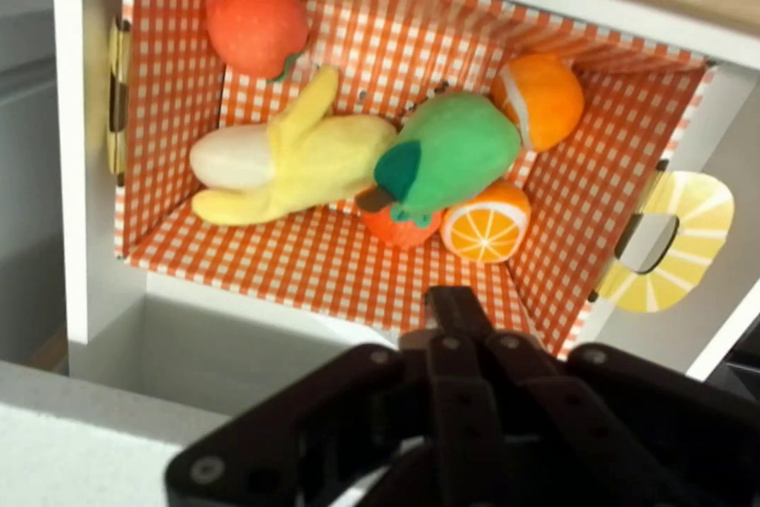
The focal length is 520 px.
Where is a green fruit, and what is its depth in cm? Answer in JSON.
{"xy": [463, 144], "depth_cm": 27.7}
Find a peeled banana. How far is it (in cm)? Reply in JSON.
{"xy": [329, 158], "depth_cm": 30.5}
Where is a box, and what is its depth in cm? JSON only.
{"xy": [322, 282], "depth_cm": 32.1}
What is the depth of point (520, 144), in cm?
29.1
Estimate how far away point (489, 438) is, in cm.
8.7
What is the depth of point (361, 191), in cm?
31.3
